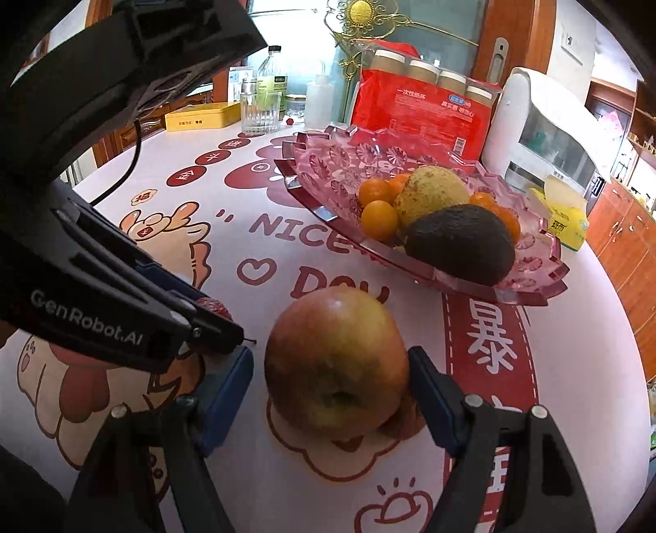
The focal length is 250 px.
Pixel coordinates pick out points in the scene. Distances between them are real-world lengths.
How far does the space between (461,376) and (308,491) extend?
122mm

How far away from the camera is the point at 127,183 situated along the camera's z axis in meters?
0.27

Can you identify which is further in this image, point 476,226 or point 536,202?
point 536,202

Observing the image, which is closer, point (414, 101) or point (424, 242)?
point (424, 242)

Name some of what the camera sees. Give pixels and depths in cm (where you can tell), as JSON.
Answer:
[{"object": "yellow tissue box", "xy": [566, 222]}, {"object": "apple", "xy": [336, 365], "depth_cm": 8.1}, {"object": "dark avocado", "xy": [461, 244], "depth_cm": 13.2}, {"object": "yellow pear", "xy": [431, 195], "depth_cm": 17.4}, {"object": "pink glass dish", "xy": [328, 164]}, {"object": "yellow tin", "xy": [203, 117], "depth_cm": 42.5}]

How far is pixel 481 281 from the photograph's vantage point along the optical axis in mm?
132

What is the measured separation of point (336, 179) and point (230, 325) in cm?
18.3

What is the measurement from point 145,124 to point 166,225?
1.39 meters

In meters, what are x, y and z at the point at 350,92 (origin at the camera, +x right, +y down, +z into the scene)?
(0.055, -0.481, 0.501)

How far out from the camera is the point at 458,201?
0.561 feet

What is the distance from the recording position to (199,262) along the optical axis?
0.604 feet

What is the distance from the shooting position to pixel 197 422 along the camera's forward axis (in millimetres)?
62

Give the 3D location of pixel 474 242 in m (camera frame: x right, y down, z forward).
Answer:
(0.085, -0.023, 0.127)

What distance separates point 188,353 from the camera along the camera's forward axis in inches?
5.30

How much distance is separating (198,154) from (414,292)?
1.271 ft

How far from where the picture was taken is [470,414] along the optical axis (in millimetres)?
64

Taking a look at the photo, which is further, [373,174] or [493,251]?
[373,174]

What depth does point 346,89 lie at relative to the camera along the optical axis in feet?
1.64
